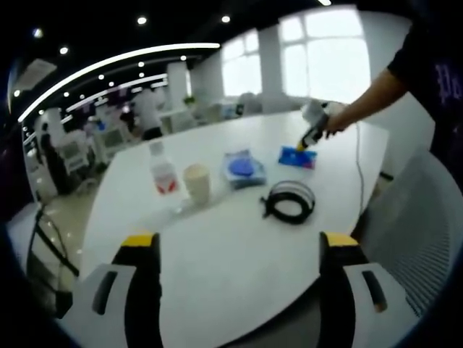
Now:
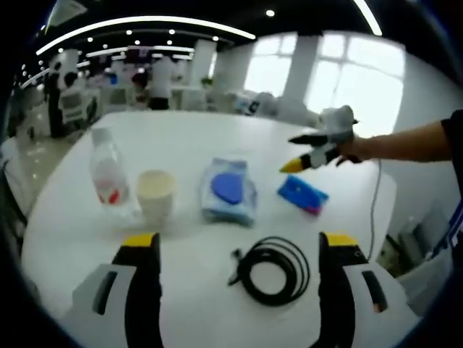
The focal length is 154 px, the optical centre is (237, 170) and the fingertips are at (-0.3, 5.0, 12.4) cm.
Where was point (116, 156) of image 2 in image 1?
[168, 160]
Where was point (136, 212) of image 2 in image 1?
[184, 198]
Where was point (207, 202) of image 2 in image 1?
[231, 178]
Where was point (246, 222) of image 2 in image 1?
[261, 182]
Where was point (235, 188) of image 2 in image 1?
[247, 166]
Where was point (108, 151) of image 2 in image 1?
[164, 157]
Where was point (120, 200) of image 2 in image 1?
[176, 187]
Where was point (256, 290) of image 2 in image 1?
[284, 215]
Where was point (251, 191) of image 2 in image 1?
[258, 165]
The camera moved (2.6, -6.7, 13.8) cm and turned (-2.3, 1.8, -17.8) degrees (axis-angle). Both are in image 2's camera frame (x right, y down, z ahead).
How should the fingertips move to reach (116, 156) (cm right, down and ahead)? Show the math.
In image 1: (168, 160)
Lens distortion: too large to triangulate
Estimated depth ≈ 17.1 cm
Right of the camera ≈ -17.4 cm
Down from the camera ≈ -2.0 cm
From the fingertips = (right, down, depth) − fingertips = (-17.4, -2.0, 17.1) − (-0.3, 5.0, 12.4) = (-17.1, -7.0, 4.7) cm
Between the fingers? no
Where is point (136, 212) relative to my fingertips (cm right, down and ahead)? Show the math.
In image 1: (184, 198)
Lens distortion: too large to triangulate
Estimated depth ≈ 24.2 cm
Right of the camera ≈ -19.5 cm
Down from the camera ≈ 8.1 cm
From the fingertips = (right, down, depth) − fingertips = (-19.5, 8.1, 24.2) − (-0.3, 5.0, 12.4) = (-19.2, 3.1, 11.8) cm
Between the fingers? no
